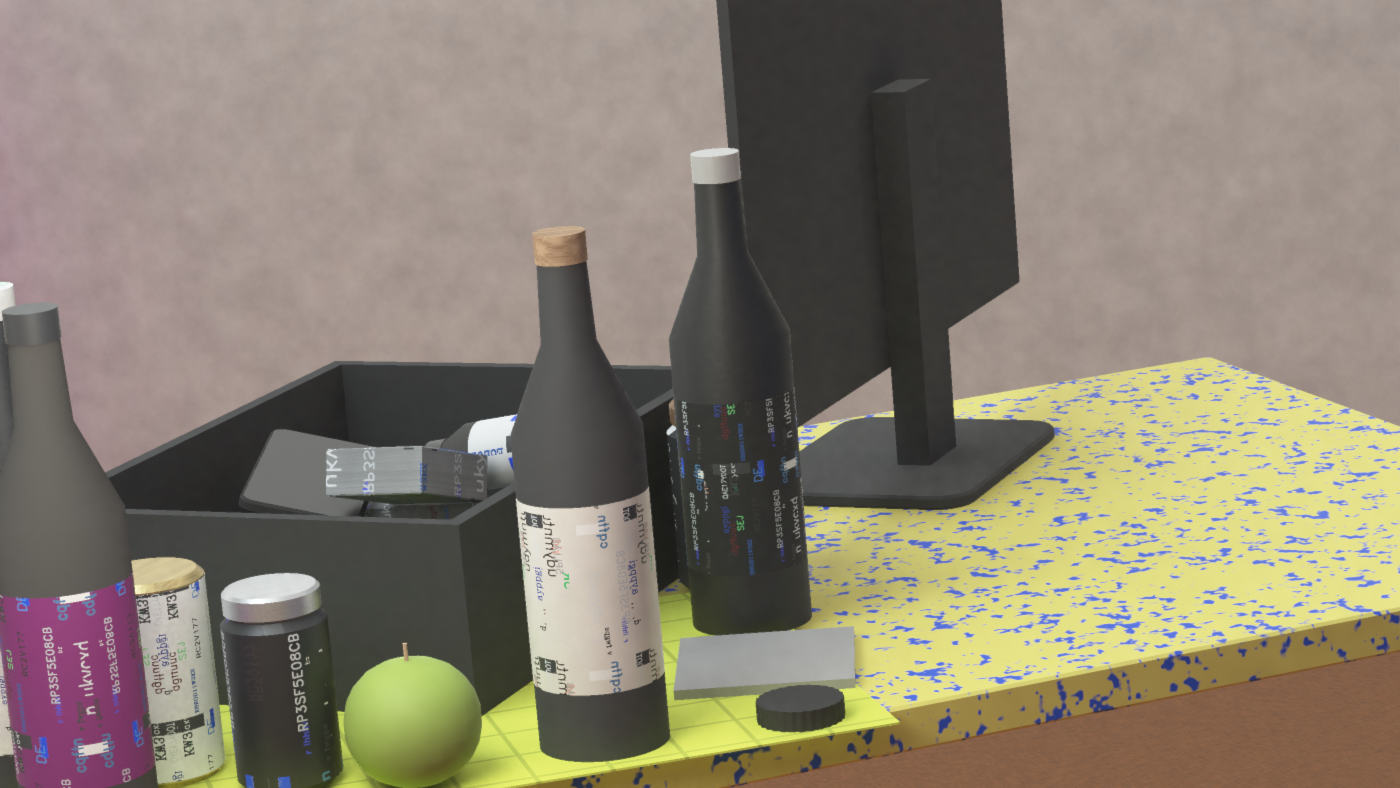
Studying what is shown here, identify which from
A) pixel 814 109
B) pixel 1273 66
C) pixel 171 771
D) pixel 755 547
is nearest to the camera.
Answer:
pixel 171 771

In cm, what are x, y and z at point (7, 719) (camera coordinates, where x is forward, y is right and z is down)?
(218.8, -38.8, 18.2)

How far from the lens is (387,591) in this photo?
2.33 m

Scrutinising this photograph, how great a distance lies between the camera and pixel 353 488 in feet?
8.08

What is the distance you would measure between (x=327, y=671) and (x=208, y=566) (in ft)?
0.63

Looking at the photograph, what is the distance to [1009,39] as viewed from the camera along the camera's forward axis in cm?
541.3

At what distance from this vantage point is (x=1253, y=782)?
494.4 cm

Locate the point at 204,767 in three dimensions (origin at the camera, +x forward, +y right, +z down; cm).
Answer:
(224.6, -28.5, 21.5)

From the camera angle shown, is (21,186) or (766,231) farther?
(21,186)

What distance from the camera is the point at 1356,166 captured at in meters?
5.40

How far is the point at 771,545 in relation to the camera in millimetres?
2433

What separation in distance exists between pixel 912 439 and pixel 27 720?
86.0cm

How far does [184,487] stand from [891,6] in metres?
0.62

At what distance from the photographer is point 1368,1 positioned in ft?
17.54

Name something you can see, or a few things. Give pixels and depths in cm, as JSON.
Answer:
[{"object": "bottle", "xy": [585, 531], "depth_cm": 219.5}, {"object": "box", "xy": [406, 475], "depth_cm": 244.5}]

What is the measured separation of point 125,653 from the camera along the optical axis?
212.3 centimetres

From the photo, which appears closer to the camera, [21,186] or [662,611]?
[662,611]

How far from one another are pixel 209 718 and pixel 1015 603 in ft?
1.75
